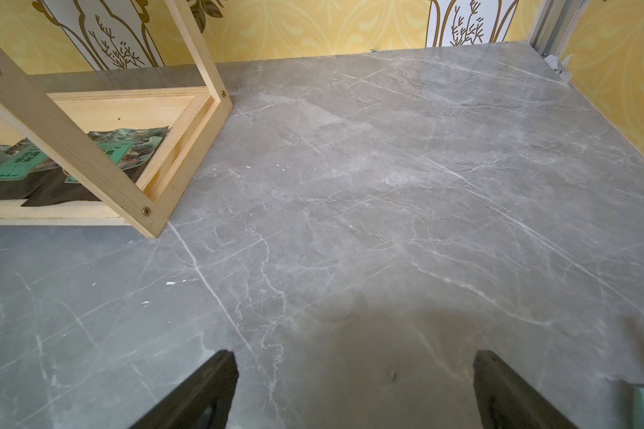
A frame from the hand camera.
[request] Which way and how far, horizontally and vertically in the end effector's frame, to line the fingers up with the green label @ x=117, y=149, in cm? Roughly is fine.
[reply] left by 22 / up by 4
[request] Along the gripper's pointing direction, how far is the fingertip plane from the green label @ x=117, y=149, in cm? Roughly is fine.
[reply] 17
